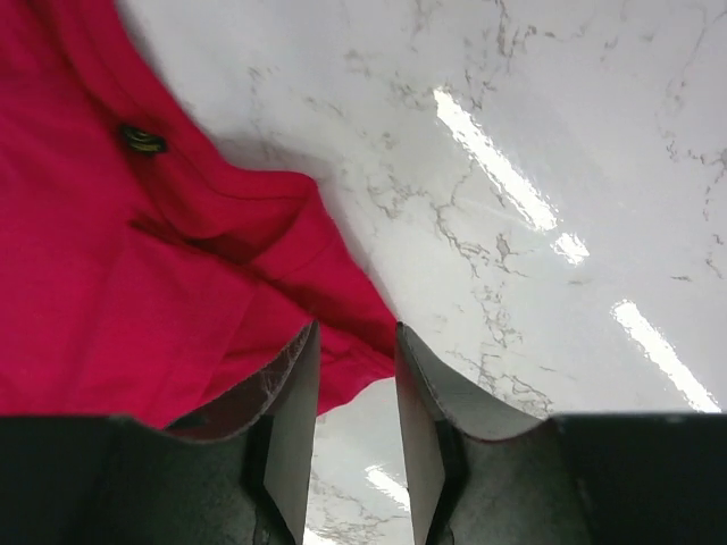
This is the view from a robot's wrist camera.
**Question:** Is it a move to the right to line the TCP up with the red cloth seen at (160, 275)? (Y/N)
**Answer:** N

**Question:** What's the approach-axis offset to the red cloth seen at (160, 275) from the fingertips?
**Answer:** That'd be 0.052 meters.

